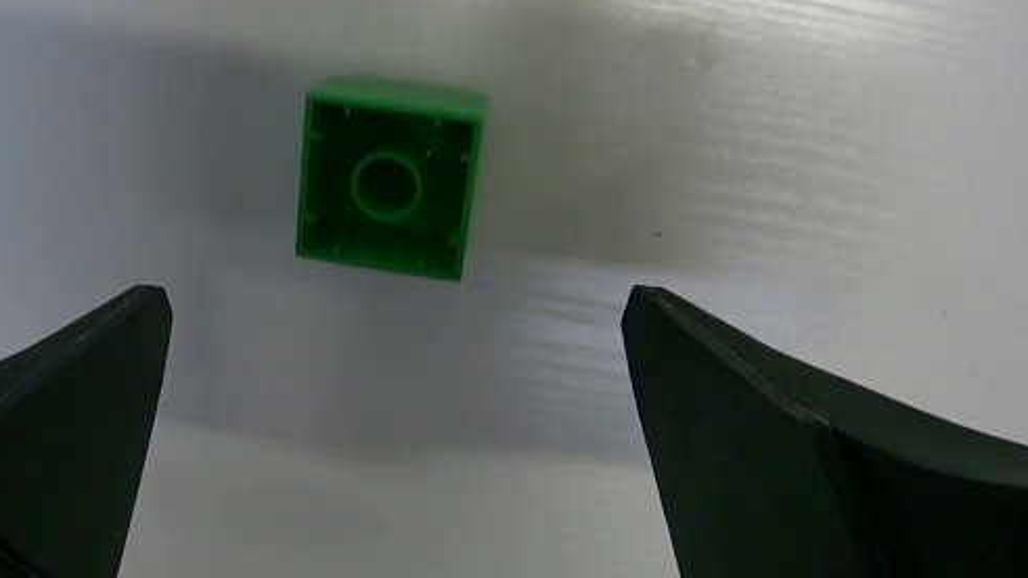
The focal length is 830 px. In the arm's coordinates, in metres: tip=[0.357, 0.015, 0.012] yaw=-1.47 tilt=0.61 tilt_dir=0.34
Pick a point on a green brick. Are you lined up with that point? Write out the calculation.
Green brick: at (390, 145)
Where the gripper would land if lowered vertically: (414, 257)
Offset right in the image ≈ -0.001 m
Offset up in the image ≈ 0.028 m
Image right, in the arm's axes = (cos(yaw), sin(yaw)) = (cos(-1.47), sin(-1.47)) = (0.101, -0.995)
Image up, in the arm's axes = (-sin(yaw), cos(yaw)) = (0.995, 0.101)
Move = offset right × image right + offset up × image up = -0.001 × (0.101, -0.995) + 0.028 × (0.995, 0.101) = (0.028, 0.004) m
New position = tip + move = (0.357, 0.015) + (0.028, 0.004) = (0.385, 0.019) m
Length of the move = √(0.028² + 0.004²) = 0.028 m
Lined up (within 0.02 m)? 0.028 ≥ 0.02, so no
